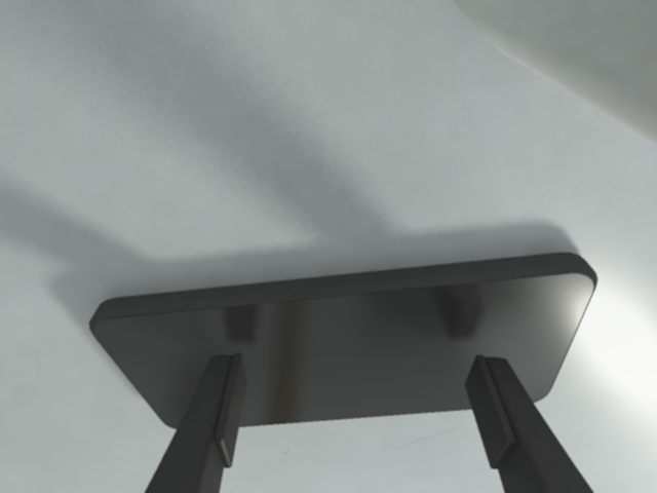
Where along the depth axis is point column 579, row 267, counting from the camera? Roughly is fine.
10 centimetres.
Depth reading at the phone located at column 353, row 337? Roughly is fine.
12 centimetres.
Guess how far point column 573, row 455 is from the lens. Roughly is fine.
19 centimetres.
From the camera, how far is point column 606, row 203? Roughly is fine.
10 centimetres.
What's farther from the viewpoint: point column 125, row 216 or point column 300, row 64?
Point column 125, row 216.
